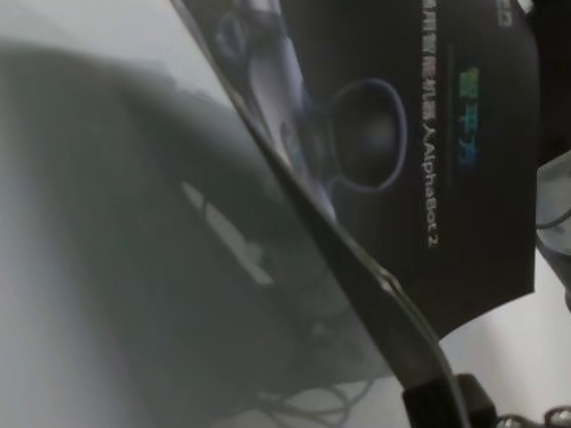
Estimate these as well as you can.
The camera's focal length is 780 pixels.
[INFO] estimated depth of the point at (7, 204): 18 cm.
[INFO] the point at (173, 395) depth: 22 cm.
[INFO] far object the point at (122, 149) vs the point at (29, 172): The point at (122, 149).
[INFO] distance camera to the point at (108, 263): 21 cm.
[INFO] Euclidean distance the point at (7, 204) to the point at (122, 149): 5 cm.
